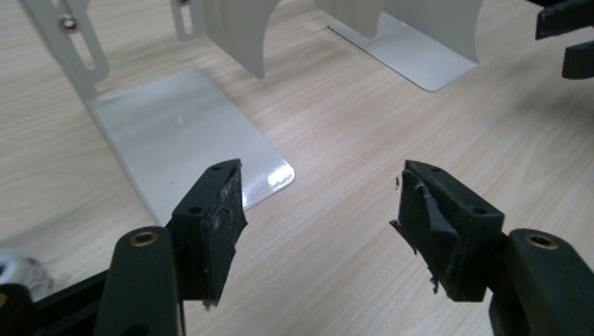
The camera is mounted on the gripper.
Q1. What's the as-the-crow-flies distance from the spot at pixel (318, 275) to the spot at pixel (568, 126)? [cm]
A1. About 25 cm

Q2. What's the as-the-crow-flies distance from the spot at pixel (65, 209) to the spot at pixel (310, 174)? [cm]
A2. About 14 cm

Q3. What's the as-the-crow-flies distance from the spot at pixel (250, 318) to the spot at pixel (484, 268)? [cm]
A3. About 10 cm

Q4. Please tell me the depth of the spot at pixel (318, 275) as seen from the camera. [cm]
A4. About 15 cm

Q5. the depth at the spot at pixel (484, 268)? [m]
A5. About 0.07 m

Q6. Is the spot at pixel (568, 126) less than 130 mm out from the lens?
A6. No

